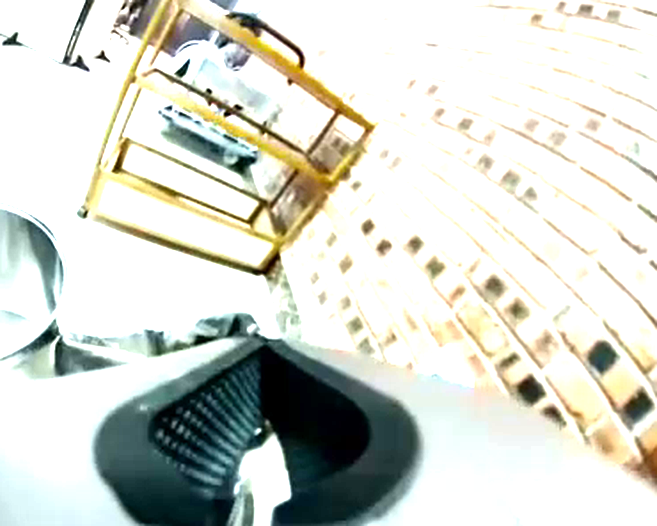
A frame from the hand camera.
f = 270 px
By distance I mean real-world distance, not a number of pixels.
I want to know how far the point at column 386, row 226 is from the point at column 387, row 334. Around 27.0 cm.
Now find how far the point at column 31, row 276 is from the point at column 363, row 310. 68.7 cm
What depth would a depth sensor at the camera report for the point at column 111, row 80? 128.4 cm.
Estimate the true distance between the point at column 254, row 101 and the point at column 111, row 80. Best guess: 128.6 cm.
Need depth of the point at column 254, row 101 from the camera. It's roughly 129.2 cm from the lens.
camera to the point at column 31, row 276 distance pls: I'd say 24.9 cm.
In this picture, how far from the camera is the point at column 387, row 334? That's 63.2 cm.
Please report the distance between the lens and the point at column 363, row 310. That's 70.0 cm.
